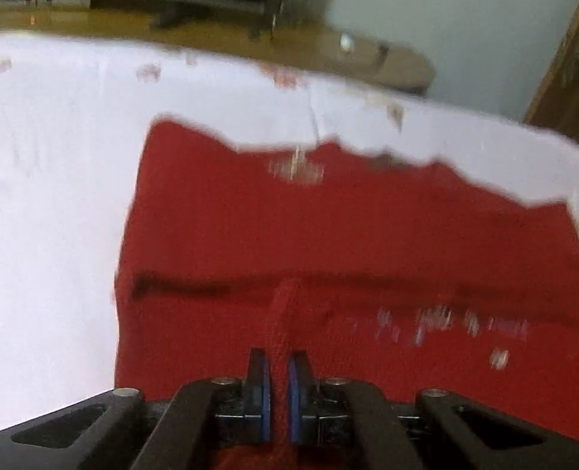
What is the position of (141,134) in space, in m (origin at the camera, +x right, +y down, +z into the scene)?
(-0.127, -0.087, 0.368)

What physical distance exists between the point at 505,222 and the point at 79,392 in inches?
14.10

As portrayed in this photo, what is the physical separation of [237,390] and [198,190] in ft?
0.639

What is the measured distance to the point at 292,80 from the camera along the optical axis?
54.1 centimetres

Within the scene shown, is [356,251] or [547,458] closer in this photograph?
[547,458]

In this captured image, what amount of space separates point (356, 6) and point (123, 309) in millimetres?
1181

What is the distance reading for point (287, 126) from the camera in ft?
1.475

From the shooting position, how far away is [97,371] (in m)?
0.198

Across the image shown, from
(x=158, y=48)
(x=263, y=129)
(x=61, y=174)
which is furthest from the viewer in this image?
(x=158, y=48)

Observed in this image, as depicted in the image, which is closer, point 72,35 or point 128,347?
point 128,347

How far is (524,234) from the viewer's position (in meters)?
0.367

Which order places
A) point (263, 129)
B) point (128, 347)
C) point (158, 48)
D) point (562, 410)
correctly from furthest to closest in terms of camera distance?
point (158, 48) > point (263, 129) > point (562, 410) > point (128, 347)

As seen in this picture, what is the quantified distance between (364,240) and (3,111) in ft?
1.093

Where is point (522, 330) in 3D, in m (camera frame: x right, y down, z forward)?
(0.170, 0.068, 0.291)

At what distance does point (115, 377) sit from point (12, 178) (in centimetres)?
18.8

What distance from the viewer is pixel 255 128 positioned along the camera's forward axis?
1.410 ft

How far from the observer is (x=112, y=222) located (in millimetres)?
279

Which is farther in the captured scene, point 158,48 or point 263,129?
point 158,48

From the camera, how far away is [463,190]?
0.406 metres

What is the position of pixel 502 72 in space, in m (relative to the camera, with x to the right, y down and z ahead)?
(0.696, -0.534, 1.286)

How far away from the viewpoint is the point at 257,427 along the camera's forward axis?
9.8 centimetres

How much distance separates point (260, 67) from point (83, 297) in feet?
1.367

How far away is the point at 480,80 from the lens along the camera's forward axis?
1.308 metres
